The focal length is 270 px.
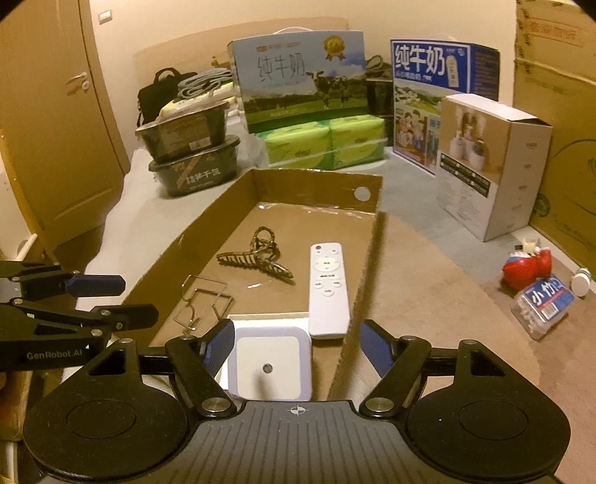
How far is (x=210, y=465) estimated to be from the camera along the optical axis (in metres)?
0.038

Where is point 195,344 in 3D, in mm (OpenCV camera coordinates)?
(-37, 32, 94)

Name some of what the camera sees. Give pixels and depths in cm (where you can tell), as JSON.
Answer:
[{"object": "red toy", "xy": [525, 268], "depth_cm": 23.2}, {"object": "white product box", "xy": [491, 164], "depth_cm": 27.4}, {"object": "small blue packet", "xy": [544, 301]}, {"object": "white square night light", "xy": [272, 366], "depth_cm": 19.3}, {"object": "wire rack", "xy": [201, 301]}, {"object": "white remote", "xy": [327, 286], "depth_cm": 28.4}]

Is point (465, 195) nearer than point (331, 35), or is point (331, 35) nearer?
point (465, 195)

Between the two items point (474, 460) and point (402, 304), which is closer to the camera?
point (474, 460)

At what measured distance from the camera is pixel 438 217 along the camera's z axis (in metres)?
0.389

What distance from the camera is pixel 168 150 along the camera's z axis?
48.5cm

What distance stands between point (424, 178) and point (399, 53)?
270 mm

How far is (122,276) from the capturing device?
37.1 centimetres

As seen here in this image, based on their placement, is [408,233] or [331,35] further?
[331,35]

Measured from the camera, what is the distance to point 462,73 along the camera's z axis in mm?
318

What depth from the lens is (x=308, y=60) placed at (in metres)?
0.441

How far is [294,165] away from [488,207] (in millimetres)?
342

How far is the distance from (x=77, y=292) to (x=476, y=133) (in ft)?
1.512

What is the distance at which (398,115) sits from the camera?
527mm

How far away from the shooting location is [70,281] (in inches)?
6.40

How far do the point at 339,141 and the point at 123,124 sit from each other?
1433 millimetres

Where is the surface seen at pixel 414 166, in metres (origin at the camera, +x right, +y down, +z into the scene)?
(0.248, -0.193, 0.533)
